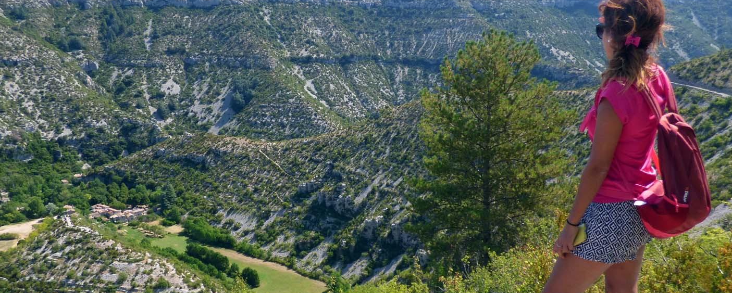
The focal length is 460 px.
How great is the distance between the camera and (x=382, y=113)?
4973 cm

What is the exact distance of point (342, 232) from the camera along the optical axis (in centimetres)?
4103

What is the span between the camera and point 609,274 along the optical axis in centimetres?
310

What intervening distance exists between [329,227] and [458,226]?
108ft

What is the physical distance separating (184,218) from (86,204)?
1558 cm

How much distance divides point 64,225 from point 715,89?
163ft

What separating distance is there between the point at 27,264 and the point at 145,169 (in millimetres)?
30211

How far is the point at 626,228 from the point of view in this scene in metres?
2.78

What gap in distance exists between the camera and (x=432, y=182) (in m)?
11.5

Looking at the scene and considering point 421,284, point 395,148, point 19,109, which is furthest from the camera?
point 19,109

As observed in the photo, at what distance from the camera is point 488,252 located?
10404mm

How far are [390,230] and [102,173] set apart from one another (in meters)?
47.5

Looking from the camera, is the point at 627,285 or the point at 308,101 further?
the point at 308,101

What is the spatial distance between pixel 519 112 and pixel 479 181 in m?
1.85

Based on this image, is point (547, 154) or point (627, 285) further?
point (547, 154)

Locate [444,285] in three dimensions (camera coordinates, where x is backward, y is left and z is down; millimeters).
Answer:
(-7313, -1225, 2204)

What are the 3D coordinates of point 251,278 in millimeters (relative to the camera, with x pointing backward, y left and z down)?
(-37022, 9470, 10896)

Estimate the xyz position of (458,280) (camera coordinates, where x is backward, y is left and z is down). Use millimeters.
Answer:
(-6617, -1305, 1915)

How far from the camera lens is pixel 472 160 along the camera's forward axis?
11.1 m

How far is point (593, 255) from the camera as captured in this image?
284cm

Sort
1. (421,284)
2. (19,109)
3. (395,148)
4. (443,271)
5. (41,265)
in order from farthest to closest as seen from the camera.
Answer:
(19,109) > (395,148) > (41,265) > (443,271) > (421,284)

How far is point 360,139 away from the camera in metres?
47.2

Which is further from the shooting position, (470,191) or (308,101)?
(308,101)
